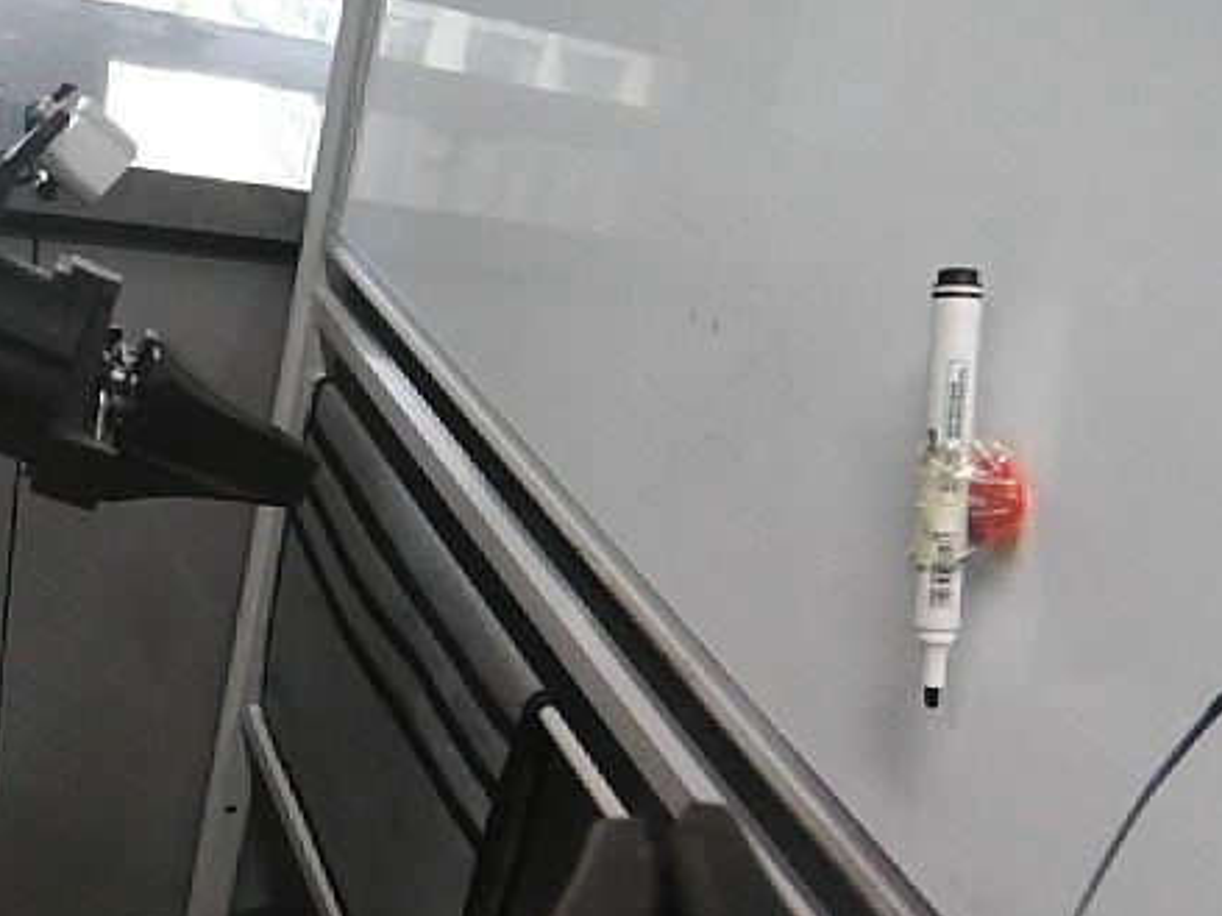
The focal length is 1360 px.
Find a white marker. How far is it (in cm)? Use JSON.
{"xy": [942, 547], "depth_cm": 41.5}
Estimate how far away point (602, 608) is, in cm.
64.6
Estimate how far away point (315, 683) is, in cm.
97.5
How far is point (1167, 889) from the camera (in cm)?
37.3
